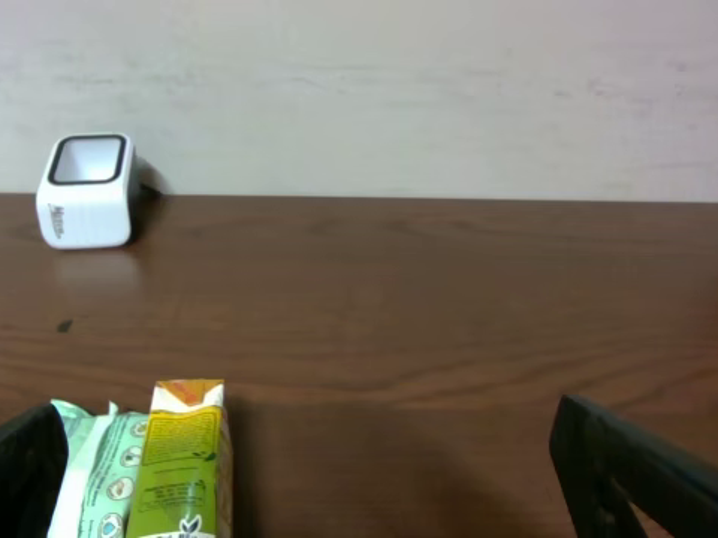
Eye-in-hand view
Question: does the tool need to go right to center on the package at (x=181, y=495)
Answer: no

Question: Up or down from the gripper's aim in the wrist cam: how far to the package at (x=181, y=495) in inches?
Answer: down: 3.8 inches

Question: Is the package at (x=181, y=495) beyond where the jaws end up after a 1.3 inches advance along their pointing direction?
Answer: yes

